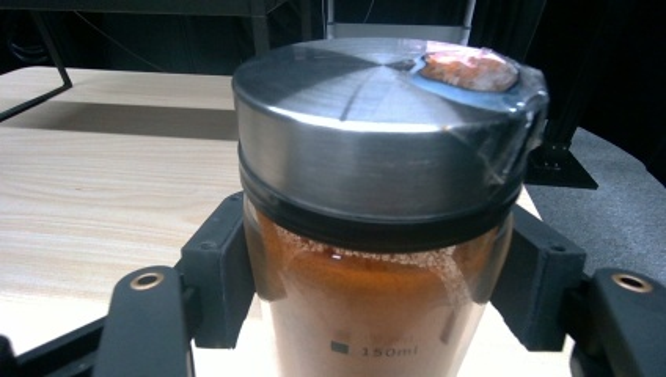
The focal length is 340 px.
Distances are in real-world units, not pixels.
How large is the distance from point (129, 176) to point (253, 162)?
312 mm

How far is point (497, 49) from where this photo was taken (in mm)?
1980

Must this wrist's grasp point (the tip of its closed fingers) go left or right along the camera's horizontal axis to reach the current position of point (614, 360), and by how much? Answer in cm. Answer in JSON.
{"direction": "right", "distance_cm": 3.6}

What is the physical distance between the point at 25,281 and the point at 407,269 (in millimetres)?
269

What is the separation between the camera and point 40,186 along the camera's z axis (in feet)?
1.016

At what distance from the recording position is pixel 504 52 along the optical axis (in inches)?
78.16

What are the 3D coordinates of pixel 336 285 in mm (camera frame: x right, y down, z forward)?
(1, 18, 64)

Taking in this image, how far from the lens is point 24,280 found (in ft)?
0.726

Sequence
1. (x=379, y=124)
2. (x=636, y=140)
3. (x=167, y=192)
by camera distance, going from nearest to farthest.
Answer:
(x=379, y=124), (x=167, y=192), (x=636, y=140)

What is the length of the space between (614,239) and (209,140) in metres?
1.254

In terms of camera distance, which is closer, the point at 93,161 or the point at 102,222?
the point at 102,222

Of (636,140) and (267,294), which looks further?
(636,140)

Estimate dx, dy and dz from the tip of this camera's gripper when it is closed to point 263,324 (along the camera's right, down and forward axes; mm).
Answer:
(-48, 71, 81)

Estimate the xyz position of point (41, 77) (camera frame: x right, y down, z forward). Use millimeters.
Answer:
(-474, -181, 553)

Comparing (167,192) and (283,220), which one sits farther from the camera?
(167,192)

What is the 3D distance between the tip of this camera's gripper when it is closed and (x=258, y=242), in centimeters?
4.6

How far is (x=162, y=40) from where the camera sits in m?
1.676

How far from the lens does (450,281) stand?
6.5 cm

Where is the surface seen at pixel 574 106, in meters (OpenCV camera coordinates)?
(0.850, -0.290, 1.192)

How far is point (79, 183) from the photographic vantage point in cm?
31.4

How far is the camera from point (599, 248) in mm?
1036

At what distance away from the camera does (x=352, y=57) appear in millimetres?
81

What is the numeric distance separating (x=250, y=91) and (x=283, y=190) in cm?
1.9

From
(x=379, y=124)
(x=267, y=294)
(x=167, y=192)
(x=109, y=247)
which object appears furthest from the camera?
(x=167, y=192)

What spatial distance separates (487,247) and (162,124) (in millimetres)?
429

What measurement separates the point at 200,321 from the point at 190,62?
202.7 cm

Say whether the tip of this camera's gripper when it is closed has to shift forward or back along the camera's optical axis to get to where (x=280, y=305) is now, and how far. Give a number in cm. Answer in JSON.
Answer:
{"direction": "back", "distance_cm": 3.6}
